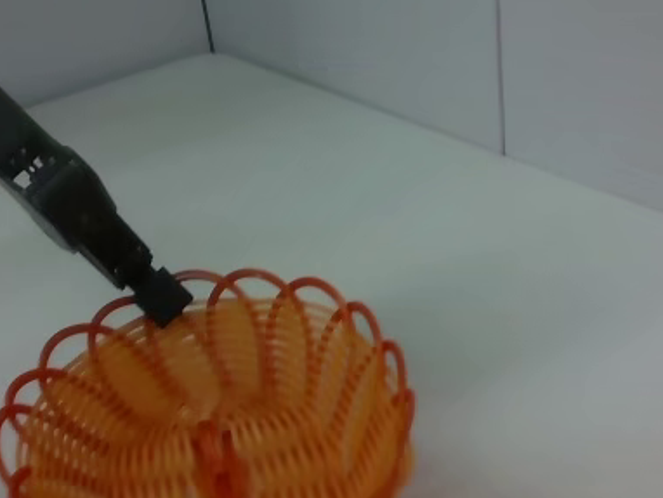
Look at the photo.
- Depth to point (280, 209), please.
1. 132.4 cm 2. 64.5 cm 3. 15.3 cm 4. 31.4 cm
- 2
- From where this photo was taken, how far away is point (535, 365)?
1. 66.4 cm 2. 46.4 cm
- 2
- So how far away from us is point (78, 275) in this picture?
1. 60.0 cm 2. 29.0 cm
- 1
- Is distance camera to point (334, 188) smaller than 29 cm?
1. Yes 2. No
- 2
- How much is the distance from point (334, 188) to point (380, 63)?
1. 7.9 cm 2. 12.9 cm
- 2
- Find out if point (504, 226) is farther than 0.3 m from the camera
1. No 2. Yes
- 2
